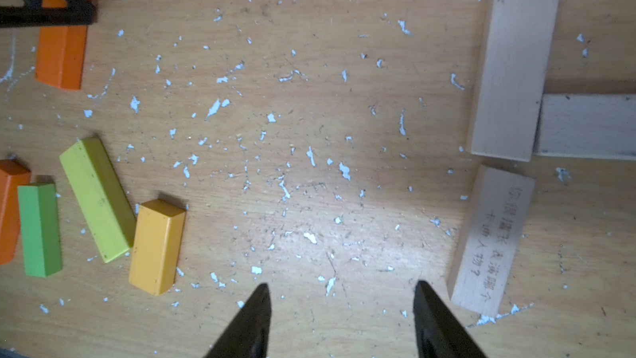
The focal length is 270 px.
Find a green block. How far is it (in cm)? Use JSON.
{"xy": [86, 162], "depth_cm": 20.8}
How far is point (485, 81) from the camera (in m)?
0.139
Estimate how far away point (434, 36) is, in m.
0.156
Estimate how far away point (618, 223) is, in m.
0.140
